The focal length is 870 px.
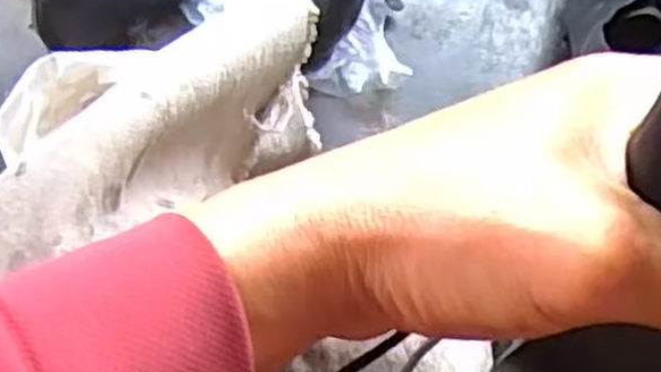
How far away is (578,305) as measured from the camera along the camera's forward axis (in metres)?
0.193

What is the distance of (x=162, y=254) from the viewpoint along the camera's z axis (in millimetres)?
194

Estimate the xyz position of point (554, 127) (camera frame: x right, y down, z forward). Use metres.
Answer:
(0.051, -0.014, 0.209)

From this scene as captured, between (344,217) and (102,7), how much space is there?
0.517 m

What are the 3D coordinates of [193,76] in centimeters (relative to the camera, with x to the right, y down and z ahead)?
(-4.9, -3.9, 30.5)

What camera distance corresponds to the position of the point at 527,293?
195mm

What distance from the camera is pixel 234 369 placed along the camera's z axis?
0.652 ft

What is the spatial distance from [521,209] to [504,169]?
0.012 meters

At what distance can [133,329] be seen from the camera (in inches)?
7.22

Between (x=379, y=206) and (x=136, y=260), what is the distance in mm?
57

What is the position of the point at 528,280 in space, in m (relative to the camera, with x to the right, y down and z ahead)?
(0.042, 0.020, 0.194)

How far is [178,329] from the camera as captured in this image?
0.187 meters

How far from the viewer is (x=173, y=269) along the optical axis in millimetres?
192

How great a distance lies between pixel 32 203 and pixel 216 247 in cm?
8.8

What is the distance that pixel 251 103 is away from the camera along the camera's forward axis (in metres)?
0.361

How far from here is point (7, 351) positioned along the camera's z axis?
0.555 feet
